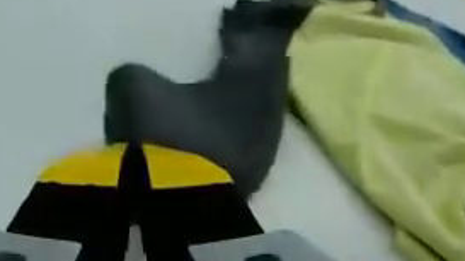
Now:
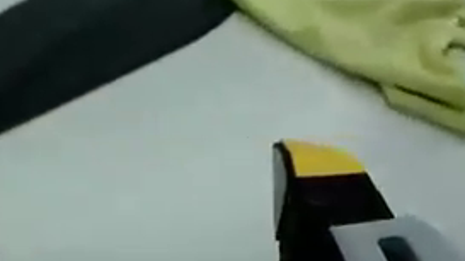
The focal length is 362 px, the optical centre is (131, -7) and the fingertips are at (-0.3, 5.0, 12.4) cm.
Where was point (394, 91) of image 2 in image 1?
[404, 235]
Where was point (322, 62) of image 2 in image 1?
[351, 183]
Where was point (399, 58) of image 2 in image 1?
[423, 201]
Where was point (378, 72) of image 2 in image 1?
[398, 210]
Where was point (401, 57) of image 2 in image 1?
[426, 200]
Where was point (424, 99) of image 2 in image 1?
[429, 252]
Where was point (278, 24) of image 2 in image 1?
[324, 132]
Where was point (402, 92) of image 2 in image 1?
[411, 239]
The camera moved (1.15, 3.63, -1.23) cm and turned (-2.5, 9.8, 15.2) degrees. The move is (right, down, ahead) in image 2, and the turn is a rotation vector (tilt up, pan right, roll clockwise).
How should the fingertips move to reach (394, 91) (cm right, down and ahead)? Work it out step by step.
Match in image 1: (404, 235)
Lens distortion: too large to triangulate
Depth by eye ≈ 19.4 cm
Right of the camera ≈ 18.1 cm
Down from the camera ≈ 6.7 cm
From the fingertips = (right, down, depth) - fingertips = (18.1, 6.7, 19.4) - (-0.3, 5.0, 12.4) = (18.4, 1.7, 7.0) cm
Would closing now pinch that exact spot? no
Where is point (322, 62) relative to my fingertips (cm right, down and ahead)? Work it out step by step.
Match in image 1: (351, 183)
Lens distortion: too large to triangulate
Depth by eye ≈ 23.3 cm
Right of the camera ≈ 13.9 cm
Down from the camera ≈ 5.0 cm
From the fingertips = (right, down, depth) - fingertips = (13.9, 5.0, 23.3) - (-0.3, 5.0, 12.4) = (14.2, 0.0, 10.9) cm
Would closing now pinch that exact spot? no
